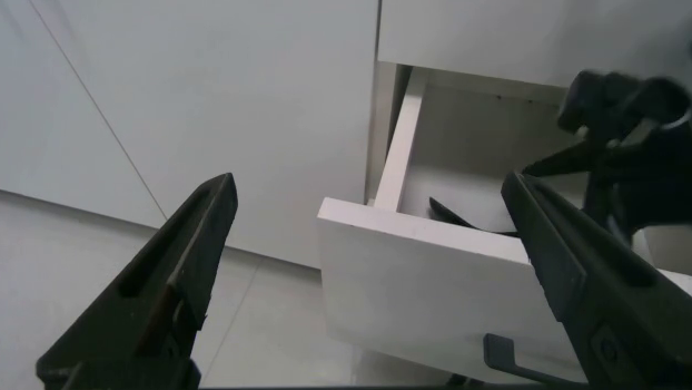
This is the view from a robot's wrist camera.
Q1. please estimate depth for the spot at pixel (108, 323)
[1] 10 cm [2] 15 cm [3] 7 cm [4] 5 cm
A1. [3]

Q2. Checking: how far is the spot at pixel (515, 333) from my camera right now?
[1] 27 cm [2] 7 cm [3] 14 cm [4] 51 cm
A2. [1]

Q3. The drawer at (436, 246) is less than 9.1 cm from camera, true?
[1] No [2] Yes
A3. [1]

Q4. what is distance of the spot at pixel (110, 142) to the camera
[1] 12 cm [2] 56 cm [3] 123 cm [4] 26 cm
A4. [2]

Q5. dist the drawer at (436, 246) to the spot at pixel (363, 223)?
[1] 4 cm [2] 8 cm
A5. [1]

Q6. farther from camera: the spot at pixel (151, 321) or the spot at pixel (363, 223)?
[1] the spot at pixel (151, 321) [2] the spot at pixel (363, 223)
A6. [2]

